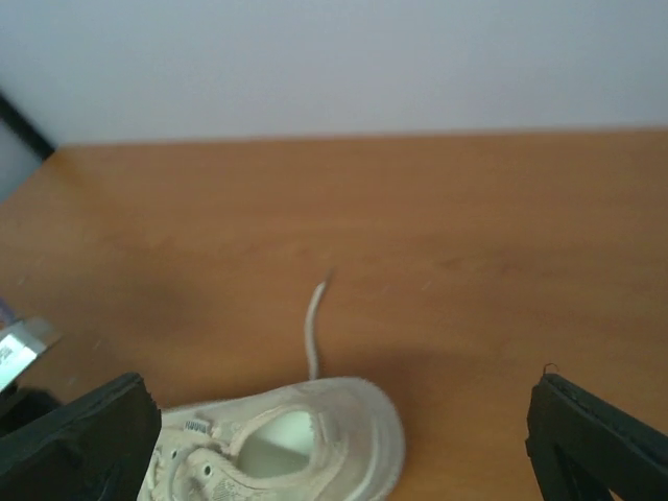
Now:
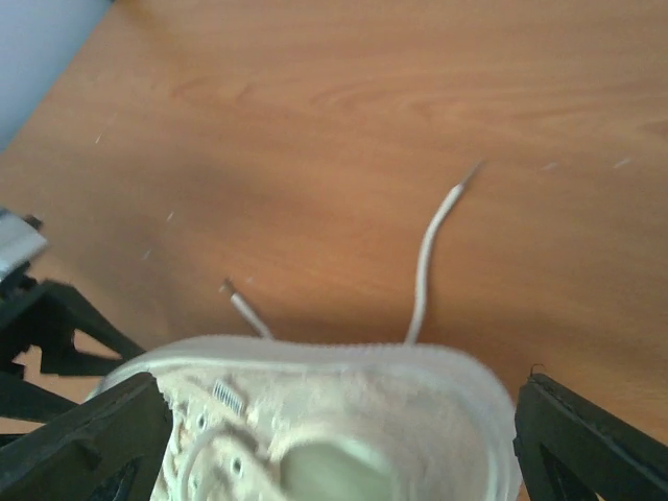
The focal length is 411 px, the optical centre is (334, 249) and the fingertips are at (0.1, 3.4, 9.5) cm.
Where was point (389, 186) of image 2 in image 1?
[281, 300]
